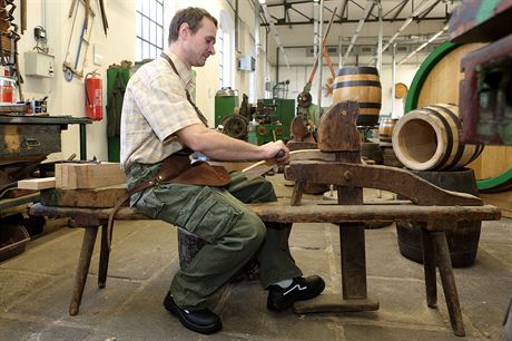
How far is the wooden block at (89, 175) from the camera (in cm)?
191.4
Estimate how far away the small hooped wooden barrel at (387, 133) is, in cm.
529.7
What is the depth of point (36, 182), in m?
1.886
